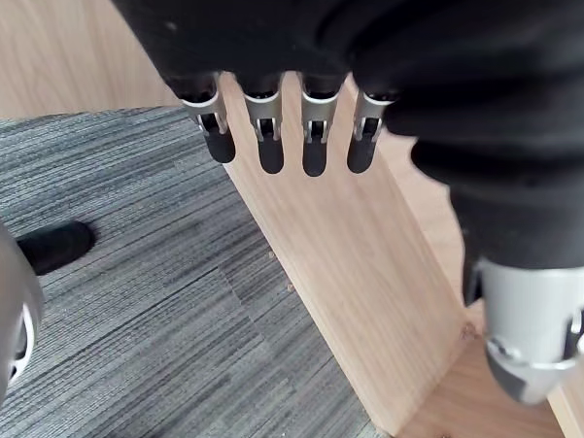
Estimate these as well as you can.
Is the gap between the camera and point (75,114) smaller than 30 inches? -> yes
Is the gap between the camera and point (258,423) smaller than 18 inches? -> no
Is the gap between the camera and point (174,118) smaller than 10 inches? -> no
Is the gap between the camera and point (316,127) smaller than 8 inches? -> yes
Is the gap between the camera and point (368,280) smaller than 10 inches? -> no
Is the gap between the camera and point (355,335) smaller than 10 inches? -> no
